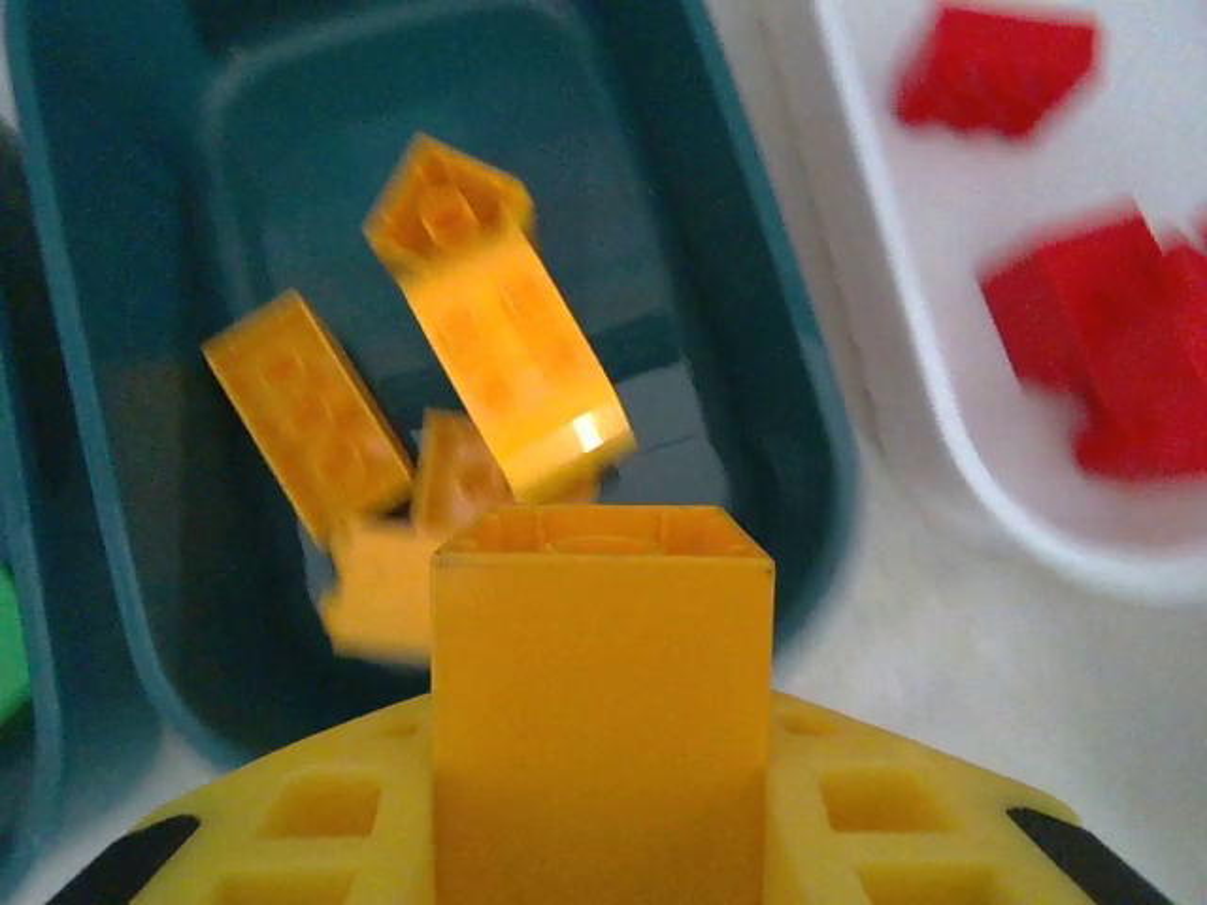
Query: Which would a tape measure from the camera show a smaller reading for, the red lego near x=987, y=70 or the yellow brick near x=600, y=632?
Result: The yellow brick.
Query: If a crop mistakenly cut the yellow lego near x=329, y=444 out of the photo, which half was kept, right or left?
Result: Right.
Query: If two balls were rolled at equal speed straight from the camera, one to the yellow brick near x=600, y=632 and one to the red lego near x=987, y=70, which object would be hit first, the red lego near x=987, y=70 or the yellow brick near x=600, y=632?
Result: The yellow brick.
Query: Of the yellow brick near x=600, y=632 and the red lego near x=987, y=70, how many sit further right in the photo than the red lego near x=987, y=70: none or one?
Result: None.
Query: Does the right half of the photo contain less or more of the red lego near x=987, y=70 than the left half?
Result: More.
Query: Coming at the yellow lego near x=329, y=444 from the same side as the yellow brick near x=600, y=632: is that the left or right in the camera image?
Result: Right.
